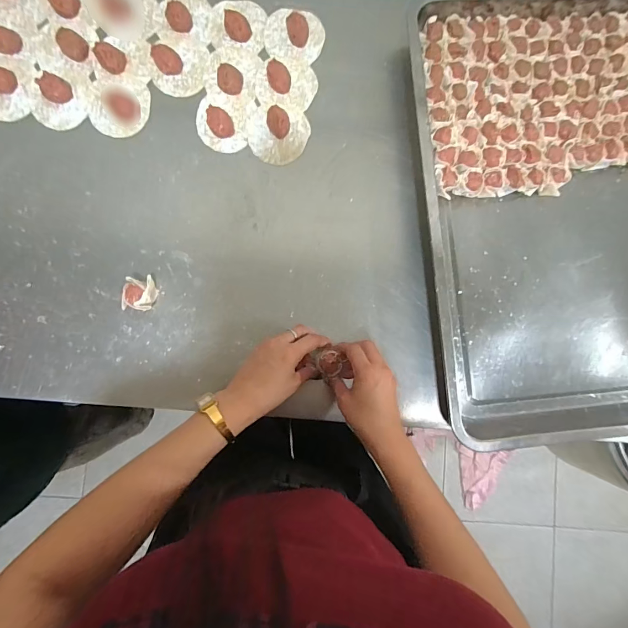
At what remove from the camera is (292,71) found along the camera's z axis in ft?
1.703

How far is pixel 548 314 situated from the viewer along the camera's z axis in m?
0.521

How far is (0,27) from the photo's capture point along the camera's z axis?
1.579ft

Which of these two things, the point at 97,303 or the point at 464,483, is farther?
the point at 464,483

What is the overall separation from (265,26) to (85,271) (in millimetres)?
412

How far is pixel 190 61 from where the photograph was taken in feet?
1.670

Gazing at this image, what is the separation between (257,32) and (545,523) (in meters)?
1.590

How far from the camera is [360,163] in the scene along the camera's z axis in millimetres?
517

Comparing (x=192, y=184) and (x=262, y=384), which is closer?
(x=262, y=384)

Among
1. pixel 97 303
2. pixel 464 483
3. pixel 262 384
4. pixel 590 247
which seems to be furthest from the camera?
pixel 464 483

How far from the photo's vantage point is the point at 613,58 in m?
0.521

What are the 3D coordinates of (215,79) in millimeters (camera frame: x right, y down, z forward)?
(-133, -317, 510)

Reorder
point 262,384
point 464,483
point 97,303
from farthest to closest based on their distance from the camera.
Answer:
point 464,483 → point 97,303 → point 262,384

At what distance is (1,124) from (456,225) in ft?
2.009

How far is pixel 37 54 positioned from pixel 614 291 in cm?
84.3

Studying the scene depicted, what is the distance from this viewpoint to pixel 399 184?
52.1 cm

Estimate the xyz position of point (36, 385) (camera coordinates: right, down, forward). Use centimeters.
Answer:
(-34.8, 9.0, 46.5)

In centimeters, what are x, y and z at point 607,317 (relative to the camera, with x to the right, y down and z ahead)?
(40.4, 0.5, 52.5)

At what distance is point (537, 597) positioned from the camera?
1.246 m

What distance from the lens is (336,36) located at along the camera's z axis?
0.532 meters

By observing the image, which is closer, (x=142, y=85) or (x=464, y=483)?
(x=142, y=85)

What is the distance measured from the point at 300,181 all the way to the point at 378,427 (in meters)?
0.332

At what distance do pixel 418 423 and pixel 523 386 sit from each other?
14.8 centimetres
